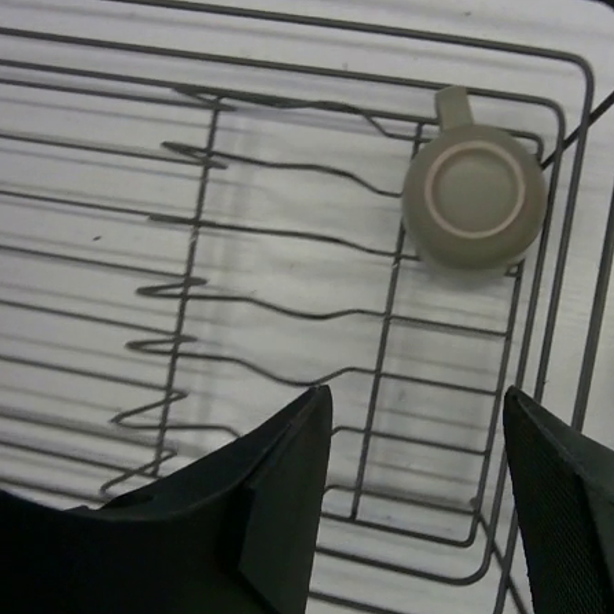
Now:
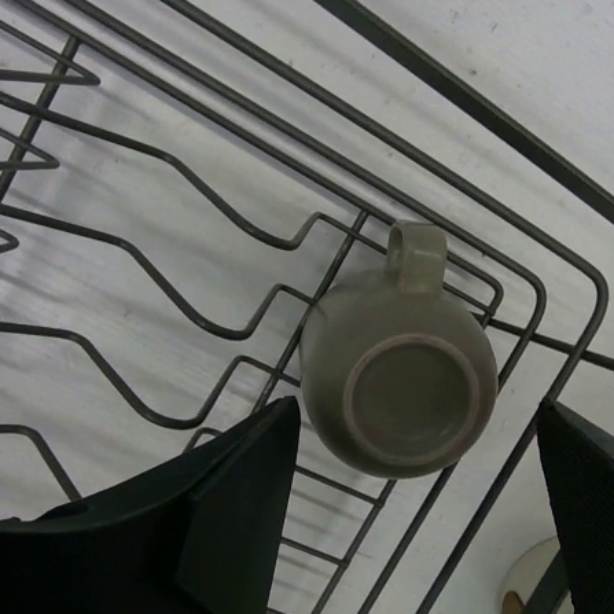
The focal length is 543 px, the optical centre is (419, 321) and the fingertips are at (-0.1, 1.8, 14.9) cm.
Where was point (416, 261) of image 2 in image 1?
[447, 105]
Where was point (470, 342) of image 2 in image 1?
[498, 138]
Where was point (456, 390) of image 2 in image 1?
[501, 170]
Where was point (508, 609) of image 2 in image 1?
out of view
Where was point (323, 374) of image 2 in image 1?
[414, 211]
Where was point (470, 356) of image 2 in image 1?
[502, 145]
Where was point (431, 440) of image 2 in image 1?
[501, 212]
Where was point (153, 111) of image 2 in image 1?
[273, 130]
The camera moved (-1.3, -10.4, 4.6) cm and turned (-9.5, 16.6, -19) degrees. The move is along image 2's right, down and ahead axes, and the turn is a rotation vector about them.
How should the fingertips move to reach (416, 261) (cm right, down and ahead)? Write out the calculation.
In image 1: (447, 105)
Lens distortion: small
Corrected for the turn = (447, 105) rotated by (9.5, -16.6, 19) degrees = (378, -12)
Disparity in y = -12 − 261 = -273 px
Pixels from centre = -12 − 321 = -333 px
Depth = (focal length × move down − pixels from centre × move ahead) / disparity = (543 × (-10.4) − (-333) × 4.6) / (-273) = (-5647.2 − (-1531.8)) / (-273) = -4115.4 / (-273) = 15.1 cm
Right of the camera = (x − centre x) × depth / focal length = (416 − 419) × 15.1 / 543 = -0.1 cm
Down from the camera = (y − centre y) × depth / focal length = (261 − 321) × 15.1 / 543 = -1.7 cm
Offset = (right, down, depth) − fingertips = (-0.1, -1.7, 15.1) − (-0.1, 1.8, 14.9) = (0.0, -3.5, 0.2) cm
Between the fingers? no
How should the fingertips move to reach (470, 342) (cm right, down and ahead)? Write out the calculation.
In image 1: (498, 138)
Lens distortion: small
Corrected for the turn = (498, 138) rotated by (9.5, -16.6, 19) degrees = (416, 48)
Disparity in y = 48 − 342 = -294 px
Pixels from centre = 48 − 321 = -273 px
Depth = (focal length × move down − pixels from centre × move ahead) / disparity = (543 × (-10.4) − (-273) × 4.6) / (-294) = (-5647.2 − (-1255.8)) / (-294) = -4391.4 / (-294) = 14.9 cm
Right of the camera = (x − centre x) × depth / focal length = (470 − 419) × 14.9 / 543 = 1.4 cm
Down from the camera = (y − centre y) × depth / focal length = (342 − 321) × 14.9 / 543 = 0.6 cm
Offset = (right, down, depth) − fingertips = (1.4, 0.6, 14.9) − (-0.1, 1.8, 14.9) = (1.5, -1.2, 0.0) cm
Between the fingers? maybe
